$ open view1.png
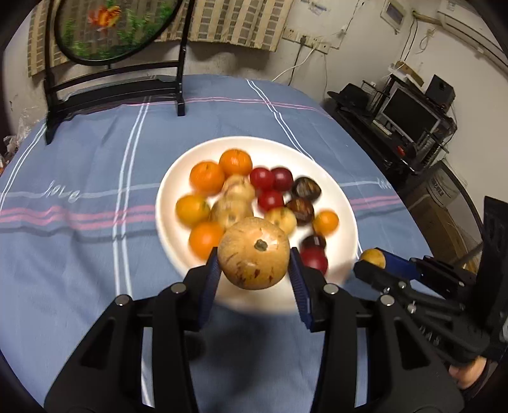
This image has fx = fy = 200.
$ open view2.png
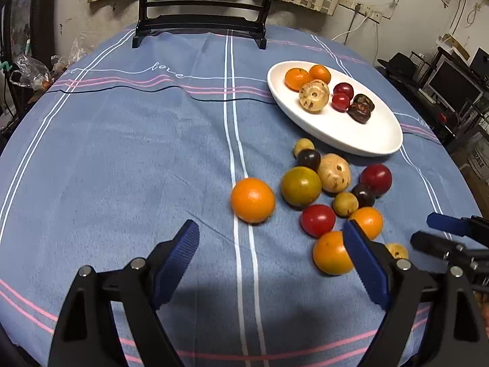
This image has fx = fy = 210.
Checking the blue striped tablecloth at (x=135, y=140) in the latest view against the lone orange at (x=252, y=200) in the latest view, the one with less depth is the lone orange.
